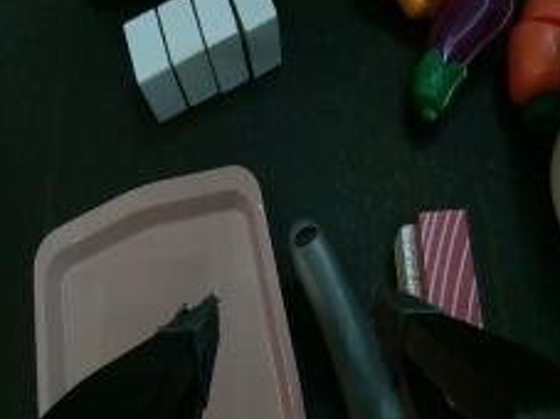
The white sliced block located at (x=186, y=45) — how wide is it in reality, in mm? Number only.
21
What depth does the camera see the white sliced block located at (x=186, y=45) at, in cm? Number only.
23.6
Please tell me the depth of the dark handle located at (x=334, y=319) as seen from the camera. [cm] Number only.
19.7
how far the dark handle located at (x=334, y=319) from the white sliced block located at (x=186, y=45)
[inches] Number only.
6.0
